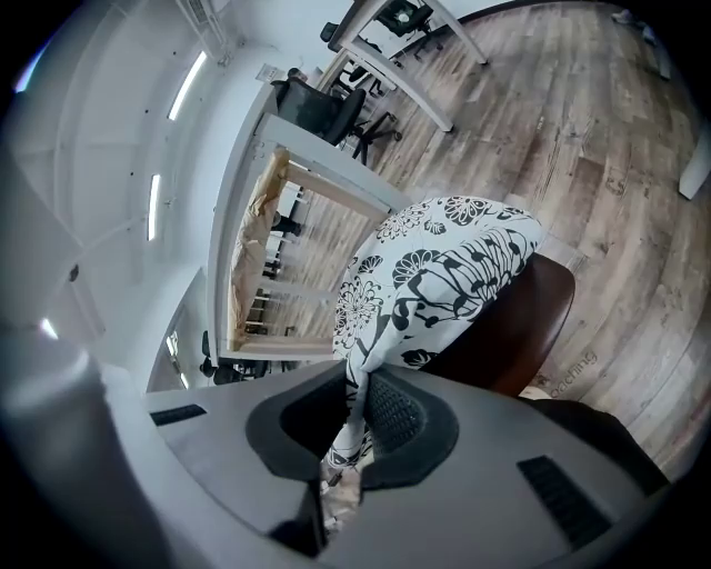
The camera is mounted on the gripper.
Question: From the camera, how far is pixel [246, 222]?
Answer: 269 mm

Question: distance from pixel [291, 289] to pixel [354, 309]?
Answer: 867 mm

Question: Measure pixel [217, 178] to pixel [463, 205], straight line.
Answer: 4957 mm

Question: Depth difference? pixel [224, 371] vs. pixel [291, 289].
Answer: 545 mm

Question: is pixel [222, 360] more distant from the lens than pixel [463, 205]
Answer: yes

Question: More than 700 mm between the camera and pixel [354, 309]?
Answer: no

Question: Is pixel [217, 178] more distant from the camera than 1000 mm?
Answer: yes

